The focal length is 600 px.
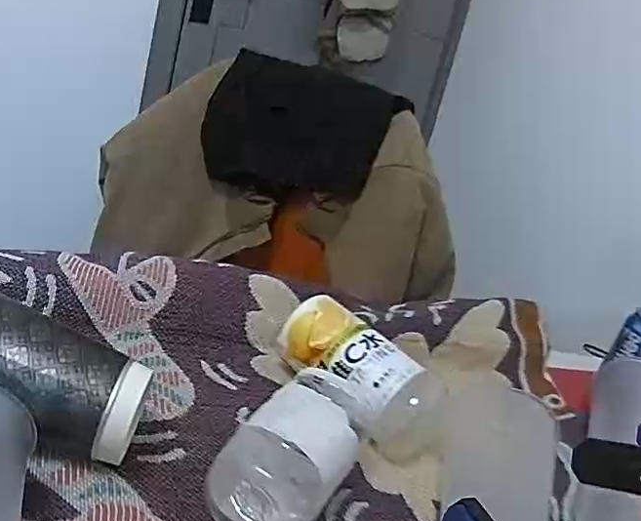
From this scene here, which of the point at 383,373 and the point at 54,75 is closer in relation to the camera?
the point at 383,373

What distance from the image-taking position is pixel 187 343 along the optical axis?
0.456m

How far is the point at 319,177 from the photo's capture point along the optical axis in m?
0.960

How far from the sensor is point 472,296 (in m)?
1.631

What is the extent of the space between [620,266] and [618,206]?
0.424 ft

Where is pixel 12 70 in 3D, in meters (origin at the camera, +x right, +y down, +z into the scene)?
(-0.801, -0.542, 1.416)

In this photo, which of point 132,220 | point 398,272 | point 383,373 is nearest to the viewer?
point 383,373

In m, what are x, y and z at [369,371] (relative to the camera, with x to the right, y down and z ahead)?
(0.035, 0.075, 0.410)

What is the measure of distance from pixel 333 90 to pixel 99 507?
2.687 ft

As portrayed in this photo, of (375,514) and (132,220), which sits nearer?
(375,514)

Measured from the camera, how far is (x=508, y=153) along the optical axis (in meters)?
1.556

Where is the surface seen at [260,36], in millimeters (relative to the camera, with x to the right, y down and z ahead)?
(-148, -635, 1613)

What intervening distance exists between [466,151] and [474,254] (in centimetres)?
30.9

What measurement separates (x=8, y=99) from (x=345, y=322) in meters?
1.412

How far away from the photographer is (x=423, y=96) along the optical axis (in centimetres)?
185.1

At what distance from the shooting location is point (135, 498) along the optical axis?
0.308 metres

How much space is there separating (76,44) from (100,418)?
143.7cm

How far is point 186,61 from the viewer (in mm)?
1578

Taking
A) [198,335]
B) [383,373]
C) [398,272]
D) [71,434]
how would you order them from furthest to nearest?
[398,272] > [198,335] > [383,373] > [71,434]

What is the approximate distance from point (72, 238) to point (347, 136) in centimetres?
109.4

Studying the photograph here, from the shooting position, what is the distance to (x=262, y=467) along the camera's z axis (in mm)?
291

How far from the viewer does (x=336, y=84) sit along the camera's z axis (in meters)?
0.988

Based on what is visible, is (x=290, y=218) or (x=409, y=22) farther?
(x=409, y=22)
